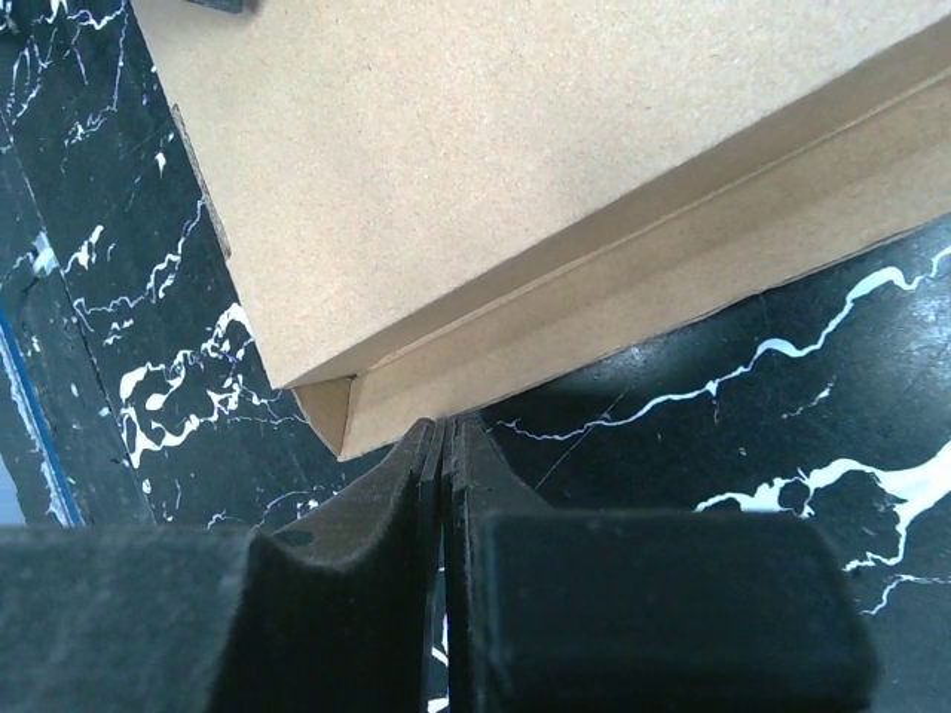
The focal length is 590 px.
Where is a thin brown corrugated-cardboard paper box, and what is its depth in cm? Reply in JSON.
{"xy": [748, 192], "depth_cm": 12.0}
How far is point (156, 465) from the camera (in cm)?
25.7
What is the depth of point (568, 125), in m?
0.11
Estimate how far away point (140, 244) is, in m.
0.24
